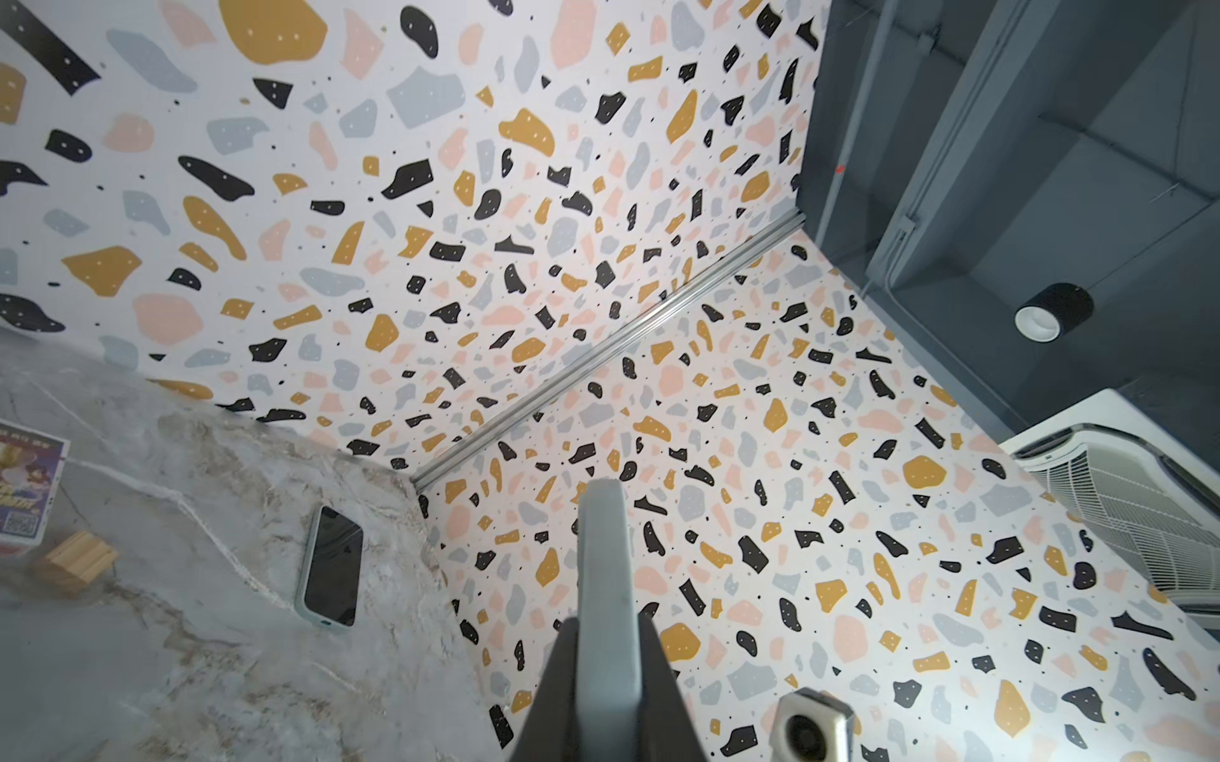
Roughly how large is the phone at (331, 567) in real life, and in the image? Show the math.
Real span ≈ 14.0 cm
Edge pixels: (323, 625), (339, 514)
Span in the image = √((339 − 323)² + (625 − 514)²) = 112 px
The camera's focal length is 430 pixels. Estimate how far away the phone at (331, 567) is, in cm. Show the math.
Depth = focal length × real span / span in the image = 430 × 14.0 / 112 = 53.8 cm
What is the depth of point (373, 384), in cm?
64.8
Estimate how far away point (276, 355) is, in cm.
53.1
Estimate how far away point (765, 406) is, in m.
0.823
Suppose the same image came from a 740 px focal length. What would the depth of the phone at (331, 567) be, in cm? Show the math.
Depth = focal length × real span / span in the image = 740 × 14.0 / 112 = 92.5 cm
